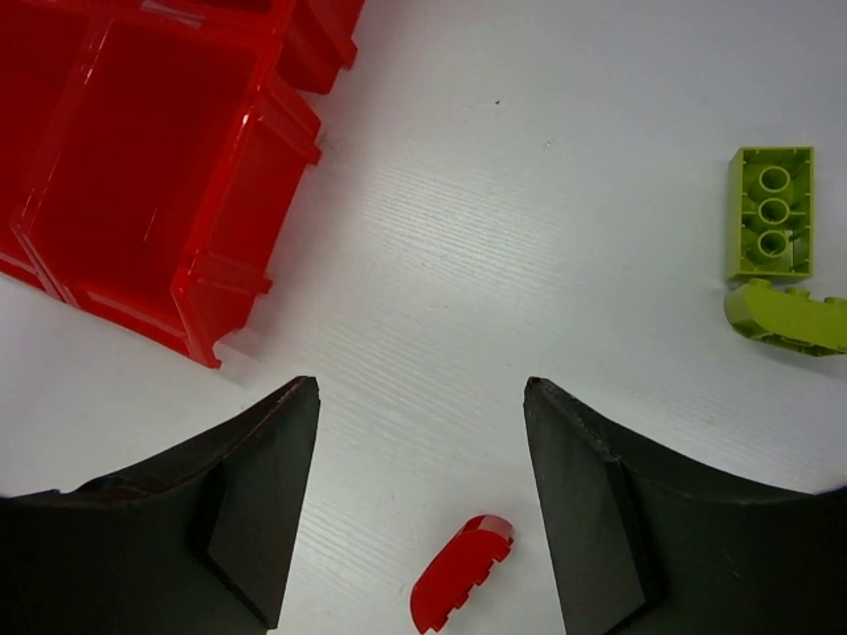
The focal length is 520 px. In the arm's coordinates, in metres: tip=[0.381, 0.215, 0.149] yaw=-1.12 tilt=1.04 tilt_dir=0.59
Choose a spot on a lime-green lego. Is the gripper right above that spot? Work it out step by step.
Lime-green lego: at (772, 179)
Spot straight below the gripper: (486, 394)
Error right in the picture ~ 0.145 m
Error up in the picture ~ 0.103 m
Picture right, in the arm's axes = (cos(yaw), sin(yaw)) = (cos(-1.12), sin(-1.12)) = (0.436, -0.900)
Picture up, in the arm's axes = (-sin(yaw), cos(yaw)) = (0.900, 0.436)
Move = error right * picture right + error up * picture up = 0.145 * (0.436, -0.900) + 0.103 * (0.900, 0.436) = (0.156, -0.086) m
Target = tip + move = (0.381, 0.215) + (0.156, -0.086) = (0.537, 0.129) m
Distance to move = sqrt(0.156**2 + (-0.086)**2) = 0.178 m
Lined up (within 0.02 m)? 0.178 >= 0.02, so no
